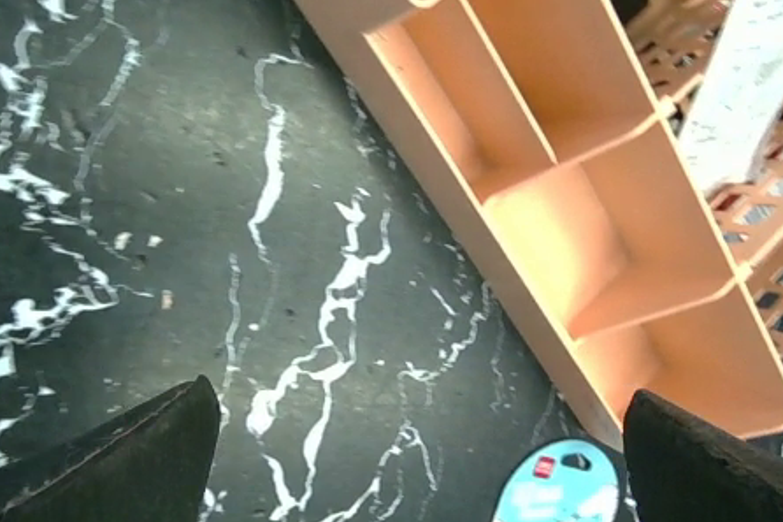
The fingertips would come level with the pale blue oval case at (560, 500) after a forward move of 0.082m.
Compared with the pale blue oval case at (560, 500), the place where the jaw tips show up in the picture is higher.
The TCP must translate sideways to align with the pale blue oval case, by 0.076m to the right.
